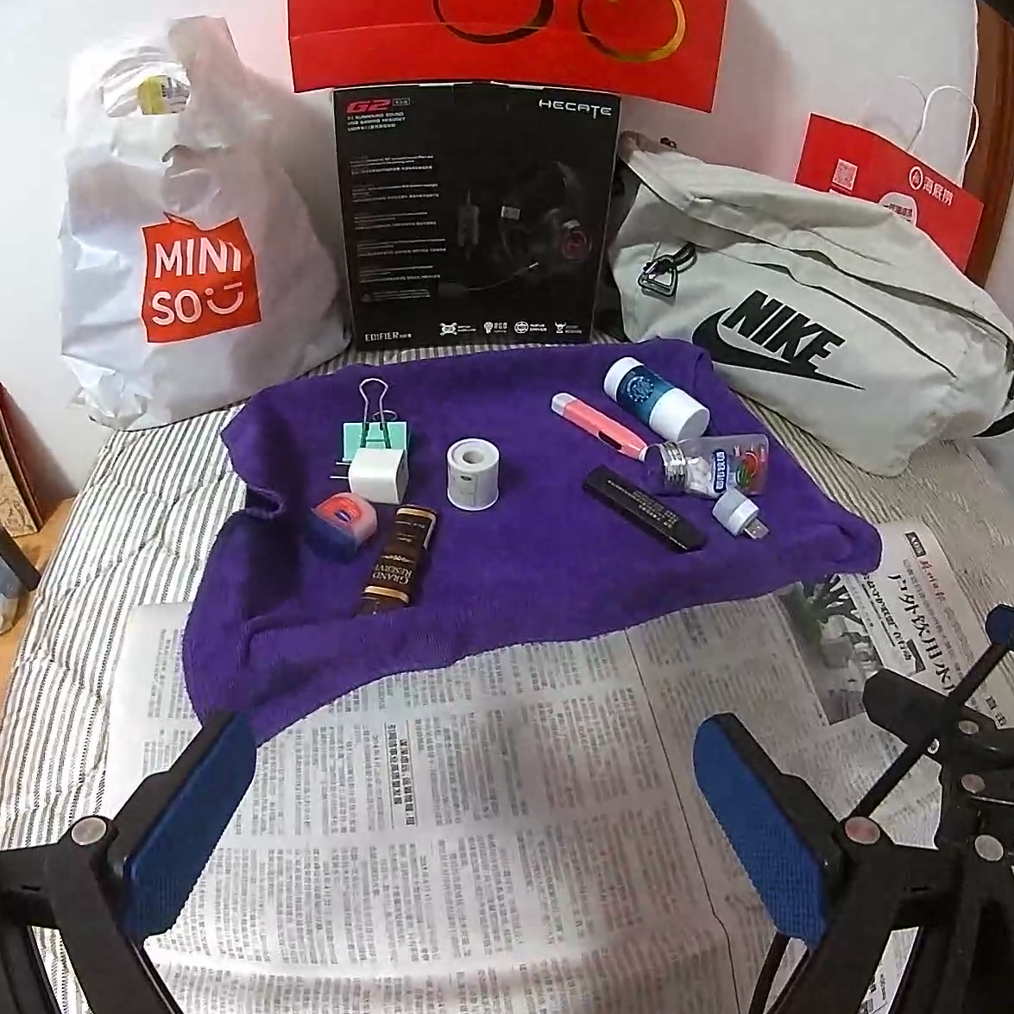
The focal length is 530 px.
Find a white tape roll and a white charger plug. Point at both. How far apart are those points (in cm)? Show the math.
White tape roll: pixel (474, 475), depth ~ 28.5 cm
White charger plug: pixel (379, 475), depth ~ 28.8 cm
Gap across the image ~ 5.3 cm
Depth gap = 28.8 - 28.5 = 0.3 cm
Total distance = sqrt(gap across the image**2 + depth gap**2) = sqrt(5.3**2 + 0.3**2) = 5.3 cm
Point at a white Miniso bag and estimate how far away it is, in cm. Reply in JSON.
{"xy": [180, 244], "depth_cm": 25.3}
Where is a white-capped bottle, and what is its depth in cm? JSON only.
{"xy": [655, 397], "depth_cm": 33.0}
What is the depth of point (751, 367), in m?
0.360
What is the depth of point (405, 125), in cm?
27.3
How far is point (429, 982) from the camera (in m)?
0.155
